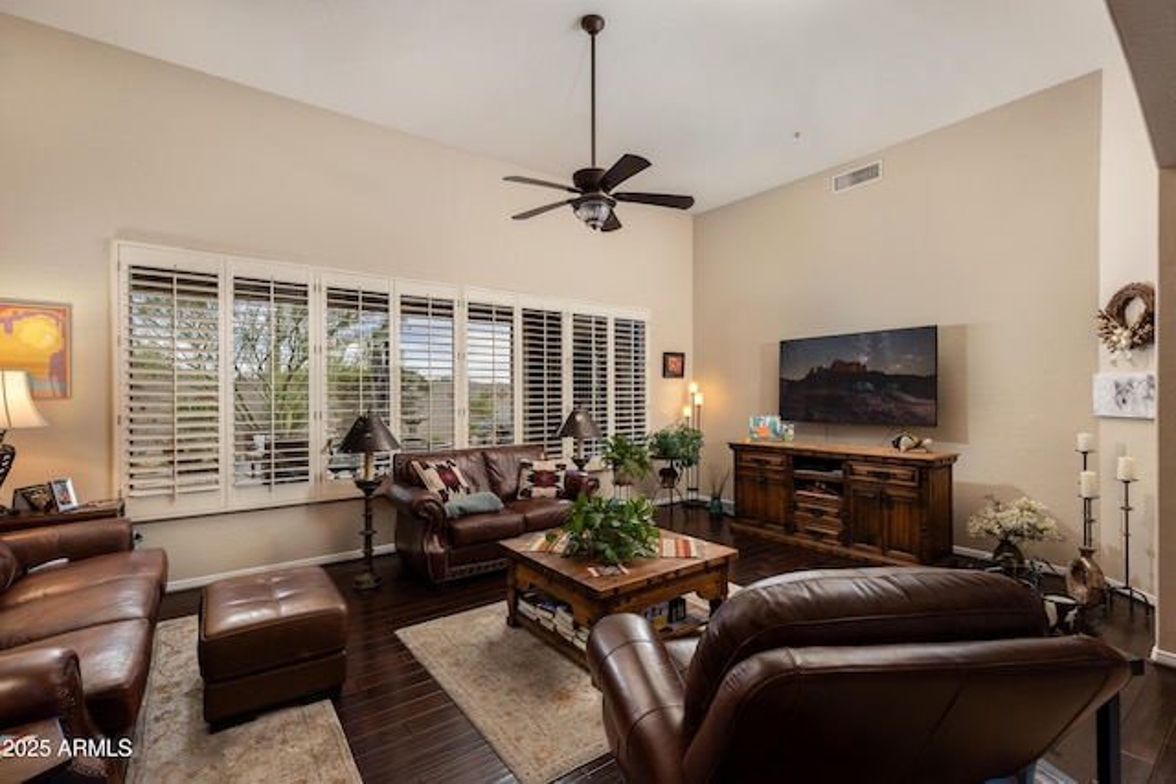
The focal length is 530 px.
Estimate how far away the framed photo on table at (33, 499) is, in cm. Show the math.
Opposite edges: (12, 500), (53, 497)
Actual size ≈ 25.0 cm
Apparent size = √((53 − 12)² + (500 − 497)²) = 41 px
Distance from the camera = focal length × actual size ÷ apparent size = 530 × 25.0 ÷ 41 = 323.2 cm
